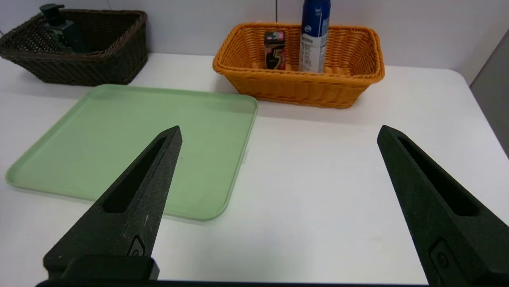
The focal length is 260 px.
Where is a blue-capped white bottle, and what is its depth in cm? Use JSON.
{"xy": [306, 64], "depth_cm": 49.6}
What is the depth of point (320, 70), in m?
0.510
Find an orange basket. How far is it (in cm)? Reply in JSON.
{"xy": [331, 89], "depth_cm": 43.8}
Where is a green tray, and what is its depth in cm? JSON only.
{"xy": [71, 164], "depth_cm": 43.6}
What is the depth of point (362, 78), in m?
0.400
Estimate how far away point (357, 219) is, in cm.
34.0
